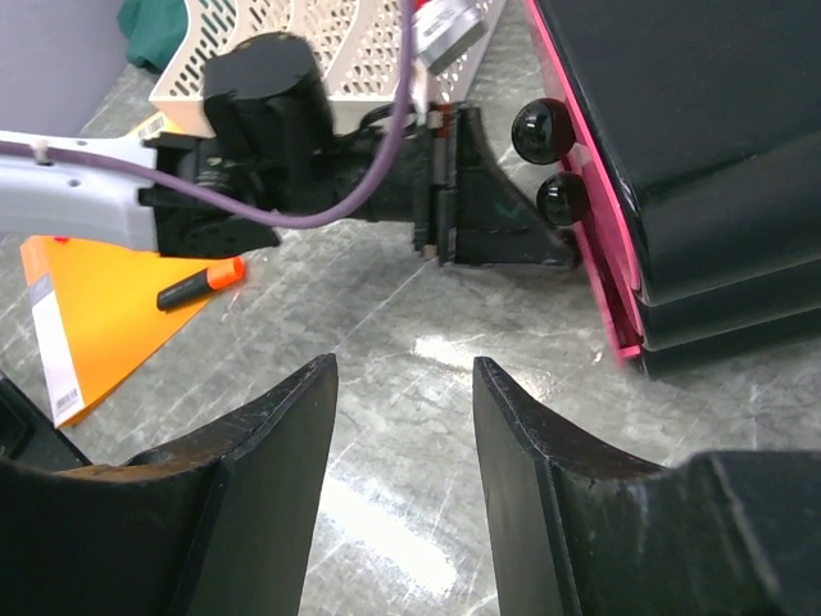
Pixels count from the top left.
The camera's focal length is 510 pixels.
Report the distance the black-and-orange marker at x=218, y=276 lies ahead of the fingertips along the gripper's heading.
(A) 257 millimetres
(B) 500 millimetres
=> A
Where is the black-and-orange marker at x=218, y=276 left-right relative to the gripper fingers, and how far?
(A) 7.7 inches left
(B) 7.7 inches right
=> A
